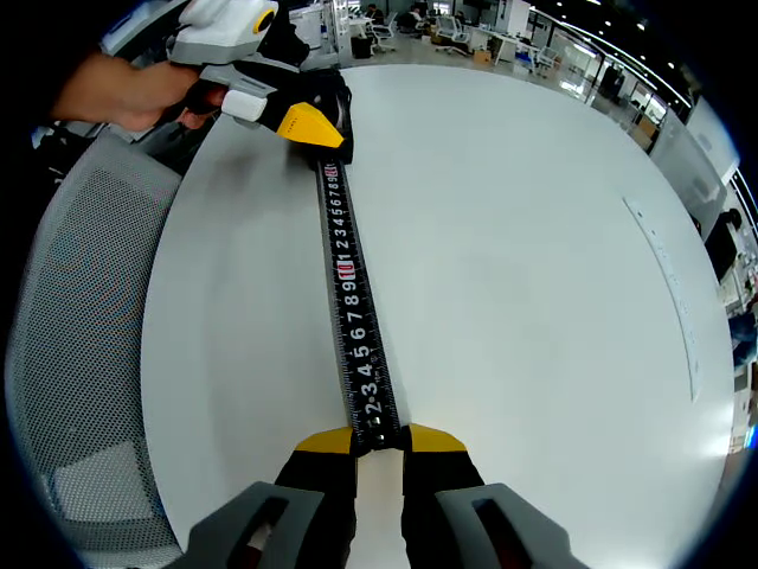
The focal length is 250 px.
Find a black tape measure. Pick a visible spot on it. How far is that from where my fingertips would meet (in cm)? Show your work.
Where the fingertips would meet: at (388, 417), depth: about 12.5 cm
Black tape measure: at (367, 385), depth: about 10.9 cm
Forward = object depth - fingertip depth = 10.9 - 12.5 = -1.6 cm
Right of the fingertips: about -1.0 cm
Down from the fingertips: about -2.4 cm
Distance = sqrt(forward^2 + right^2 + down^2) = sqrt((-1.6)^2 + (-1.0)^2 + (-2.4)^2) = 3.1 cm
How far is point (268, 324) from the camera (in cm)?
14.8
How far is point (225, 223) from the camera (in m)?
0.181
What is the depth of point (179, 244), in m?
0.179
